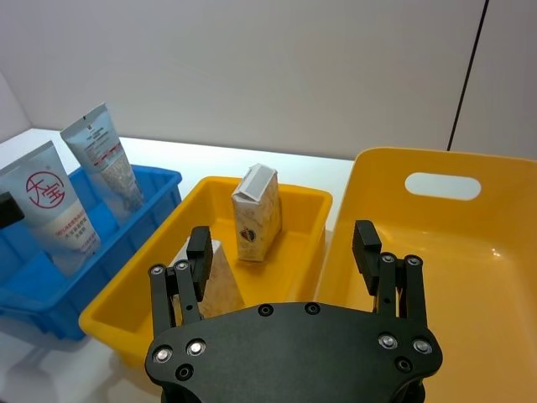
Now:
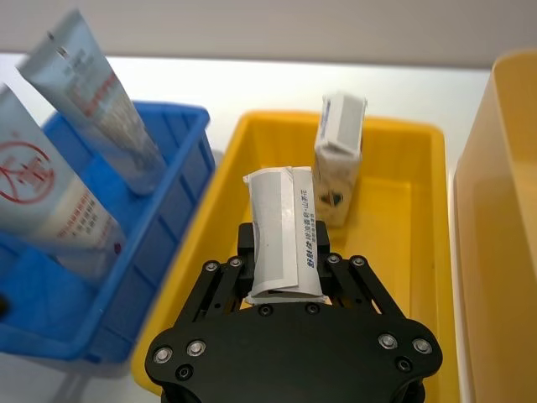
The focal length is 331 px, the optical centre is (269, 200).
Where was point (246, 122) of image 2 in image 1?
[204, 181]
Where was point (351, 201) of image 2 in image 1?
[272, 244]
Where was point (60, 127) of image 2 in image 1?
[80, 176]
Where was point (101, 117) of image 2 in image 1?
[105, 168]
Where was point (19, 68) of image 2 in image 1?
[61, 133]
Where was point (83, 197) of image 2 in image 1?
[79, 214]
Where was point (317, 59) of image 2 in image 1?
[281, 149]
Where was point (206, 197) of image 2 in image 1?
[162, 226]
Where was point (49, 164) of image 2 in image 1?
[63, 188]
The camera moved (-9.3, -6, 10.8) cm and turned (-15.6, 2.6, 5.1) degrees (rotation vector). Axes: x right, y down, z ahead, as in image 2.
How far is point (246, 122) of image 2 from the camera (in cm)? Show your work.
In image 1: (204, 181)
Lens distortion: small
Corrected for the turn = (204, 181) rotated by (15.6, -2.6, -5.1) degrees = (179, 93)
Parallax in x = 179 − 246 = -67 px
Pixels from centre = 179 − 269 = -90 px
Depth = (focal length × move right − pixels from centre × move ahead) ÷ parallax = (331 × (-9.3) − (-90) × 10.8) ÷ (-67) = (-3078.3 − (-972)) ÷ (-67) = -2106.3 ÷ (-67) = 31.4 cm
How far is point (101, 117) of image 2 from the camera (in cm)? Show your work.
In image 1: (105, 168)
Lens distortion: small
Corrected for the turn = (105, 168) rotated by (15.6, -2.6, -5.1) degrees = (68, 87)
Parallax in x = 68 − 101 = -33 px
Pixels from centre = 68 − 269 = -201 px
Depth = (focal length × move right − pixels from centre × move ahead) ÷ parallax = (331 × (-9.3) − (-201) × 10.8) ÷ (-33) = (-3078.3 − (-2170.8)) ÷ (-33) = -907.5 ÷ (-33) = 27.5 cm
